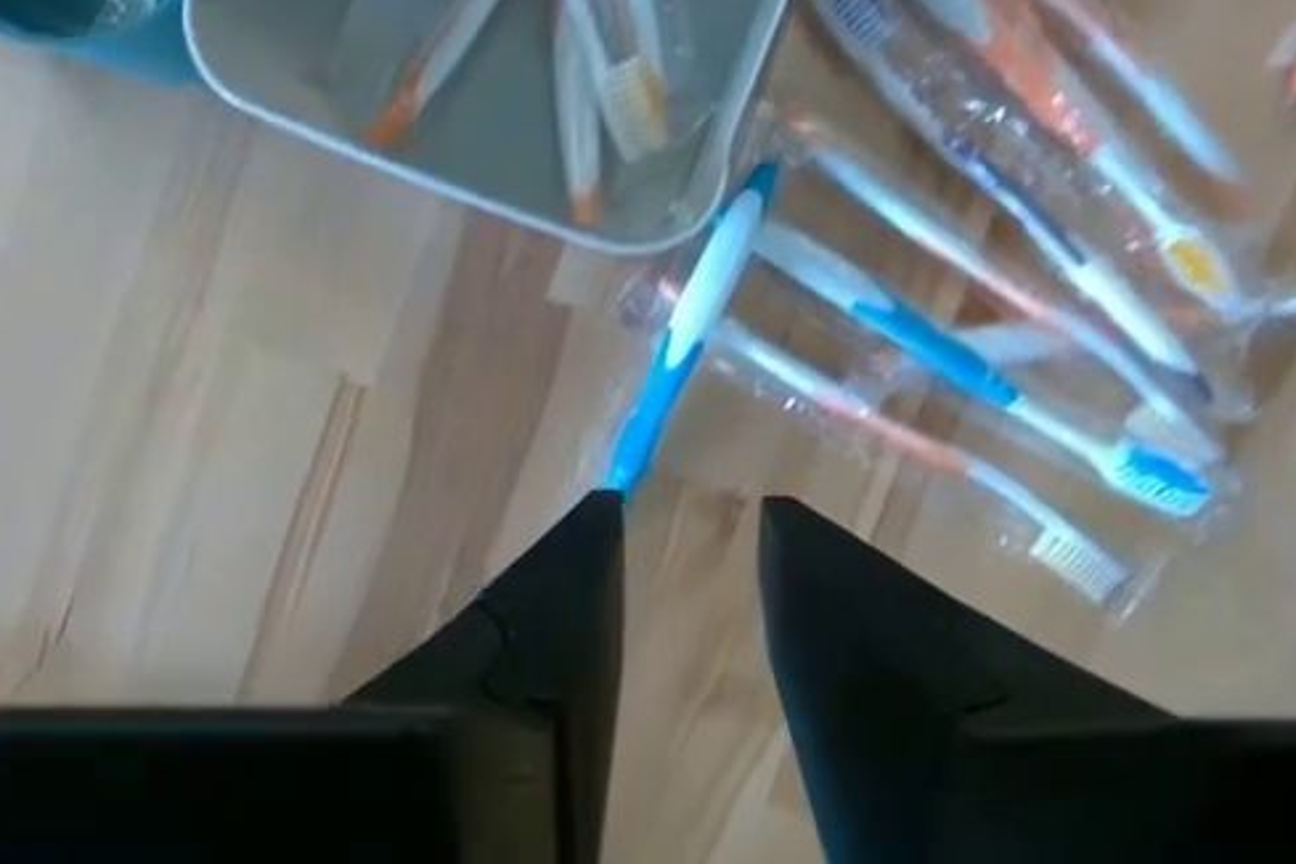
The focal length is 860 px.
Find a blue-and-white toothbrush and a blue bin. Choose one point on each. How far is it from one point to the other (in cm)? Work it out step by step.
Blue-and-white toothbrush: pixel (1138, 470), depth ≈ 26.5 cm
Blue bin: pixel (147, 46), depth ≈ 23.1 cm
Difference across the image ≈ 31.3 cm
Depth difference = 26.5 - 23.1 = 3.4 cm
Distance = √(difference across the image² + depth difference²) = √(31.3² + 3.4²) = 31.5 cm
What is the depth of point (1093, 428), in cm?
27.6
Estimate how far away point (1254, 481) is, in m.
0.29
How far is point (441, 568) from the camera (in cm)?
28.7
